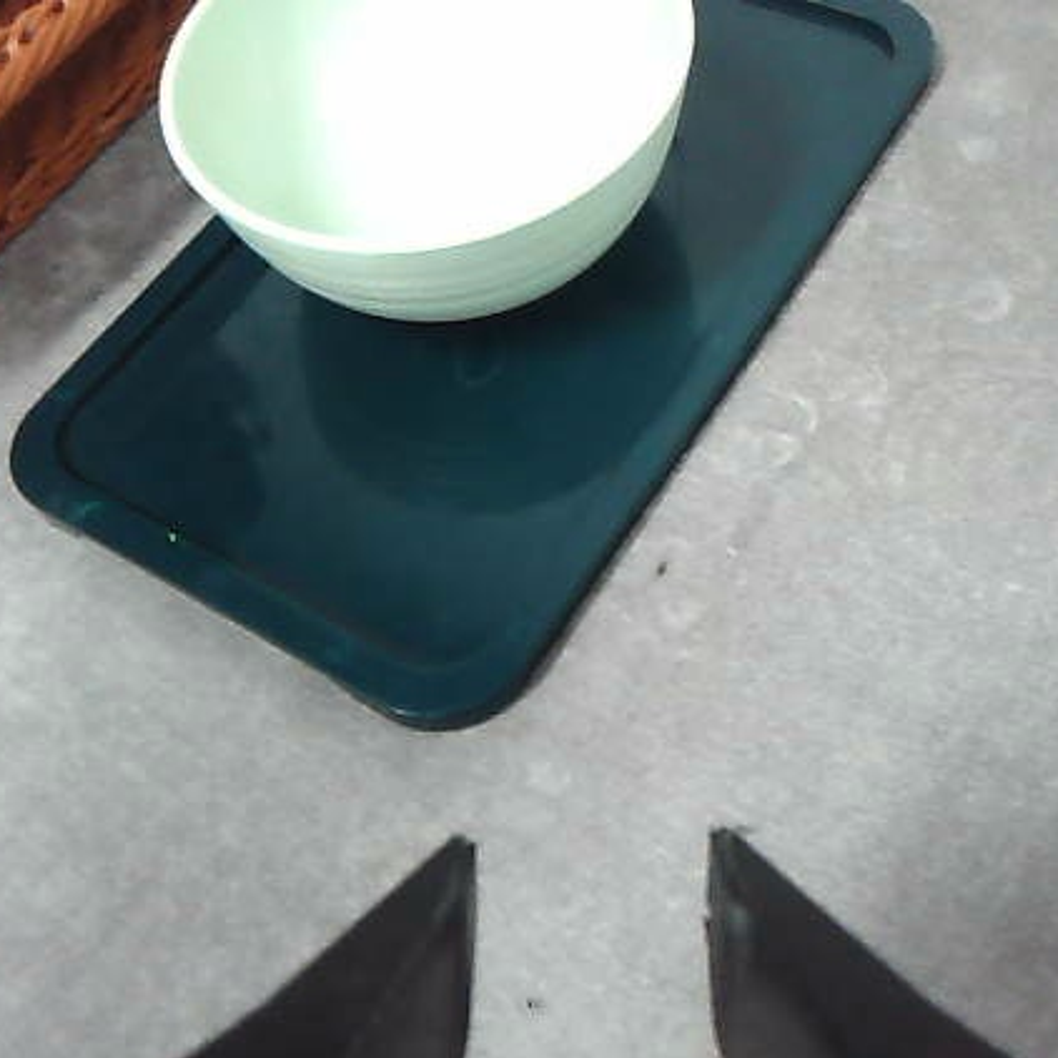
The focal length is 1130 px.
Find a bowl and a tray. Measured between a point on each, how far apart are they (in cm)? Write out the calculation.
Bowl: pixel (429, 161), depth ≈ 33.3 cm
Tray: pixel (402, 500), depth ≈ 29.4 cm
Gap across the image ≈ 10.2 cm
Depth gap = 33.3 - 29.4 = 3.9 cm
Total distance = √(gap across the image² + depth gap²) = √(10.2² + 3.9²) = 10.9 cm
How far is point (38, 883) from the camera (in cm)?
26.2
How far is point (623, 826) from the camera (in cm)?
25.5
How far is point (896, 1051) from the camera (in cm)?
8.0
